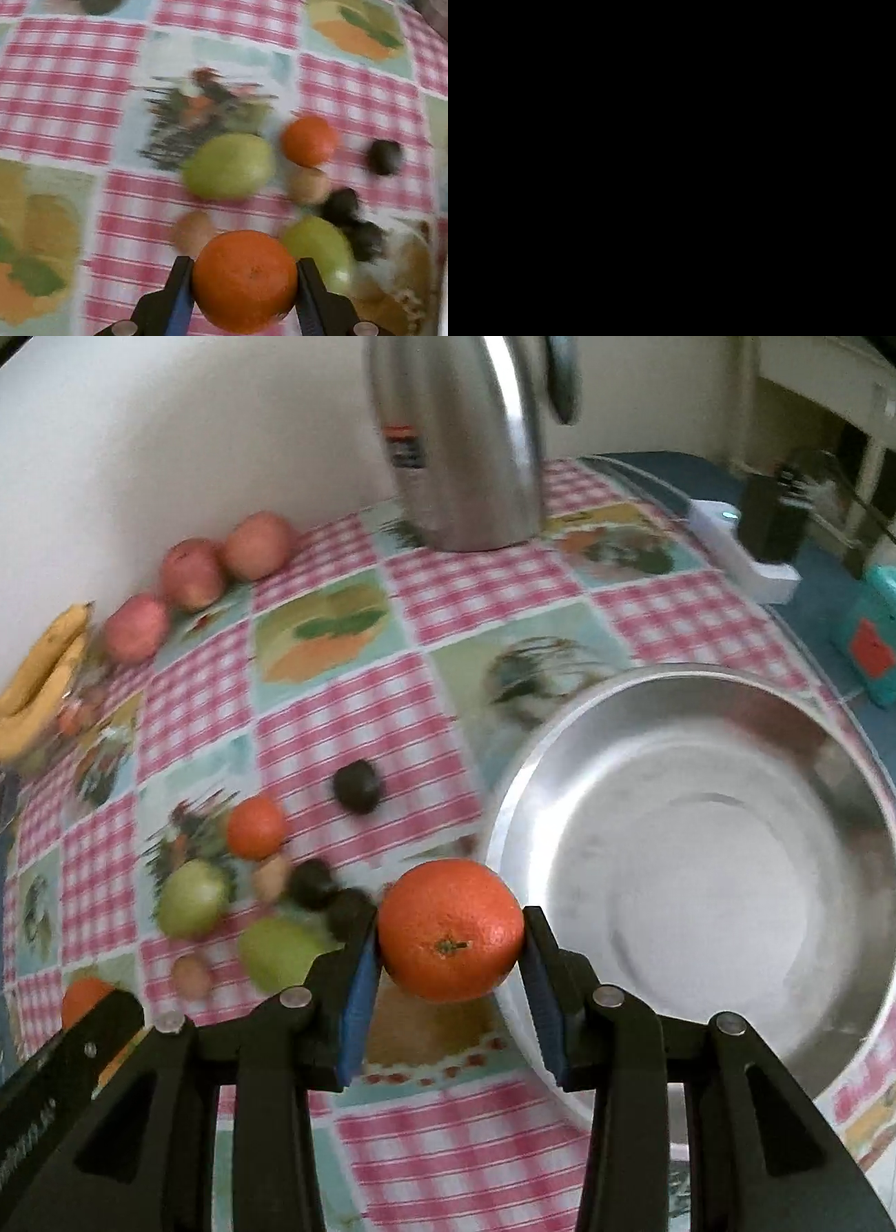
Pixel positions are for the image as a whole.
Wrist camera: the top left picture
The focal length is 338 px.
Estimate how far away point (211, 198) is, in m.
0.191
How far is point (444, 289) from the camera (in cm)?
18.4
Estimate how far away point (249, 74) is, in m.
0.246
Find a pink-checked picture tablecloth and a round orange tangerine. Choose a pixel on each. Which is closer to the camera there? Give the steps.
Pink-checked picture tablecloth: at (70, 77), depth ~ 21.9 cm
Round orange tangerine: at (244, 280), depth ~ 9.6 cm
Depths: 9.6 < 21.9
Closer: round orange tangerine
